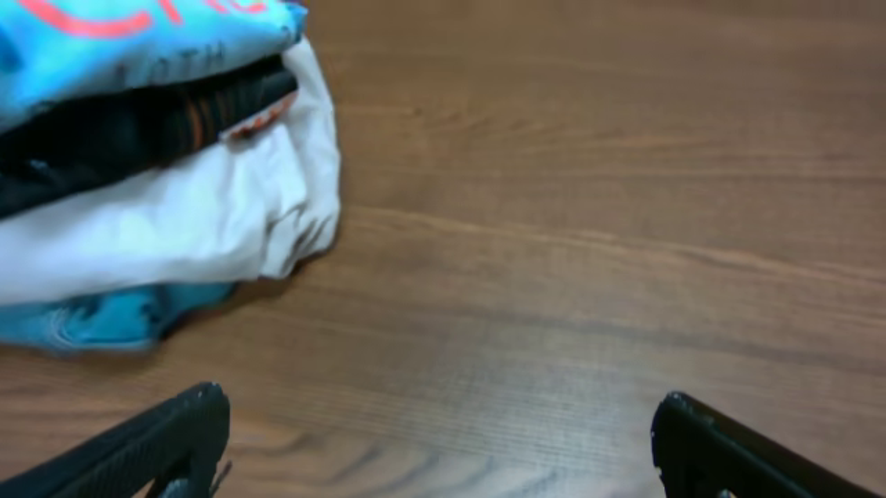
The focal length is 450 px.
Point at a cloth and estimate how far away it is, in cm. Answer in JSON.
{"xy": [211, 220], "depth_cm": 24.0}
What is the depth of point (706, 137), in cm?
38.9
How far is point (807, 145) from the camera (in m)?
0.385
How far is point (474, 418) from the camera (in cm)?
24.7
